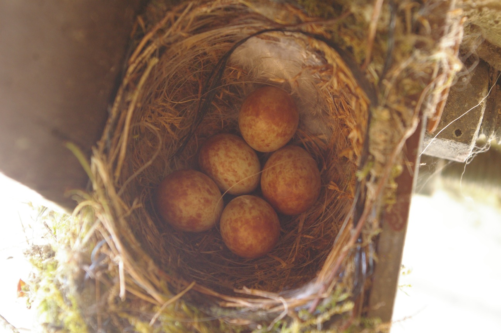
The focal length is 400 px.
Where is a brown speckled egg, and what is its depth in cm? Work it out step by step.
Position in the image: (188, 200)
Edge pixels: (158, 187), (220, 214)
Apparent span = √((220 - 158)² + (214 - 187)²) = 68 px
Real span ≈ 1.7 cm
Depth = focal length · real span / apparent span = 400 · 1.7 / 68 = 10.0 cm
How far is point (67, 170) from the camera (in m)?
0.080
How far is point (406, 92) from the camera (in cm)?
7.1
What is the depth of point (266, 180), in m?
0.104
